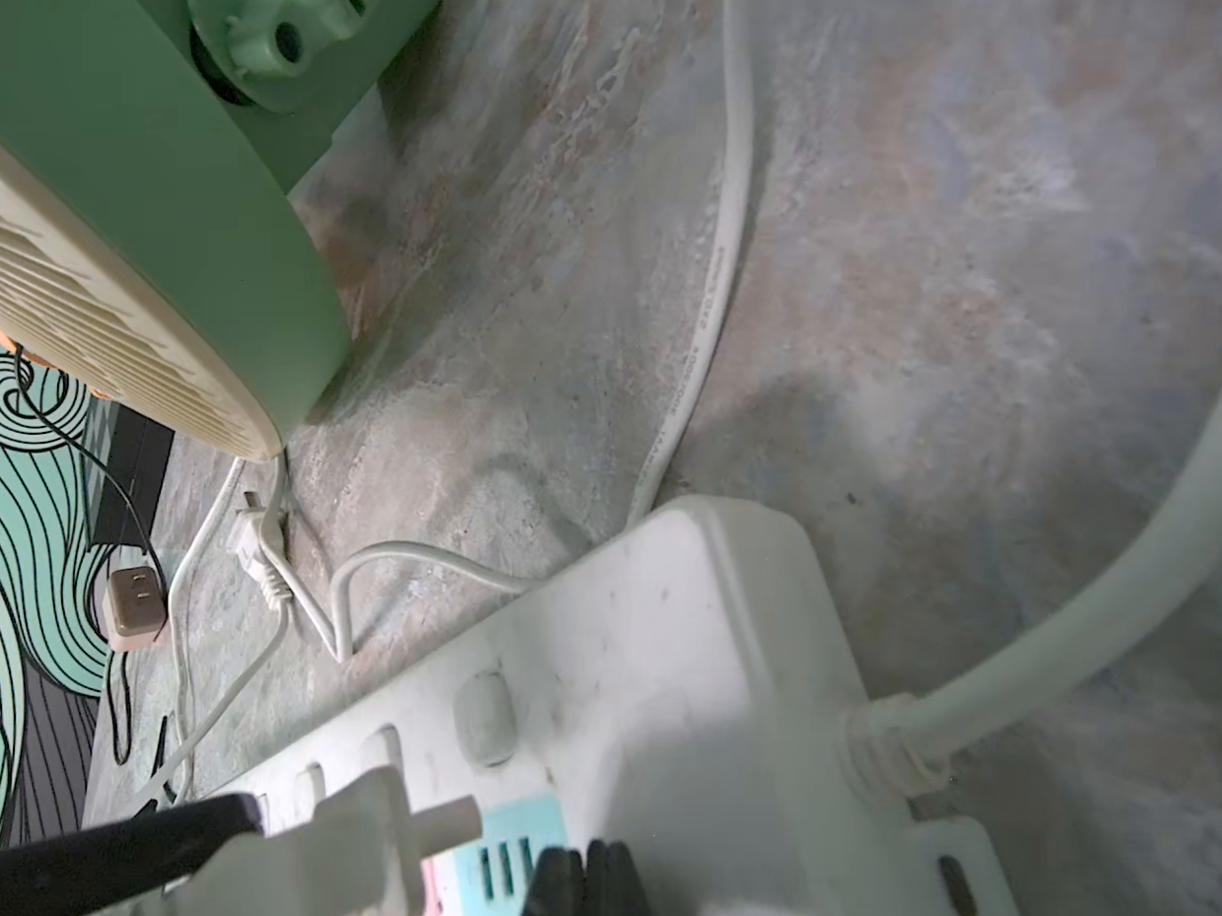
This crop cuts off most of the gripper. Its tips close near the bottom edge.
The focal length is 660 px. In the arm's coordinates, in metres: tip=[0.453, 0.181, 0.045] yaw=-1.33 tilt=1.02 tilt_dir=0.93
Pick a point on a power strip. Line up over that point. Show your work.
Power strip: pixel (682, 632)
Going straight down, the gripper lands at: (717, 840)
Error right in the image: about 0.021 m (measured parallel to the ground, though from here the point appears left of the landing spot)
Error up in the image: about 0.031 m
Image right, in the arm's axes = (cos(yaw), sin(yaw)) = (cos(-1.33), sin(-1.33)) = (0.238, -0.971)
Image up, in the arm's axes = (-sin(yaw), cos(yaw)) = (0.971, 0.238)
Move = error right * image right + error up * image up = 0.021 * (0.238, -0.971) + 0.031 * (0.971, 0.238) = (0.035, -0.013) m
Goal = tip + move = (0.453, 0.181) + (0.035, -0.013) = (0.488, 0.168) m
Distance to move = sqrt(0.035^2 + (-0.013)^2) = 0.037 m
Lined up already (within 0.02 m)? 0.037 >= 0.02, so no
